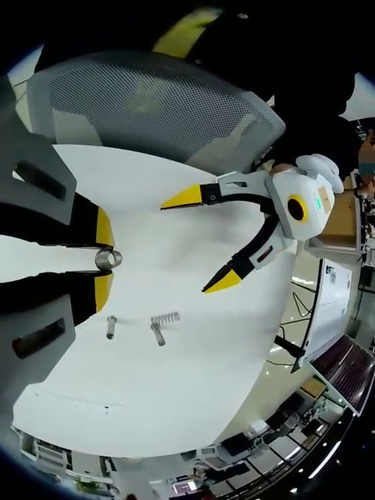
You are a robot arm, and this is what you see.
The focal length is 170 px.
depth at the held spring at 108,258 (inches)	4.7
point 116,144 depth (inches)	10.9
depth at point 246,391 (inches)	16.5
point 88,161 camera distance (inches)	8.5
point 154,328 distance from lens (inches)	10.5
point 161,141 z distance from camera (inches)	9.9
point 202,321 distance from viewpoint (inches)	12.5
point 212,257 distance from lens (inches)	12.2
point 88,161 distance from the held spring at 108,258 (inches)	8.6
